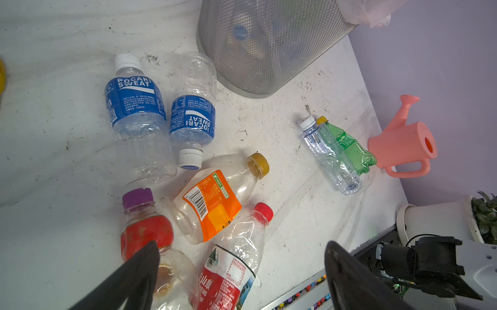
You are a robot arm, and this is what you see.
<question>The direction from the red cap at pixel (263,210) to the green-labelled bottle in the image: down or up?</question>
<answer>up</answer>
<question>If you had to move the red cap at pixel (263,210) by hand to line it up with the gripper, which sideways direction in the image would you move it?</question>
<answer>left</answer>
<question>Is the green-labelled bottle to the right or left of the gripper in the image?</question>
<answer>right</answer>
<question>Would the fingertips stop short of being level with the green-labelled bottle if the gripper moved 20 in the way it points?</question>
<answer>nope</answer>
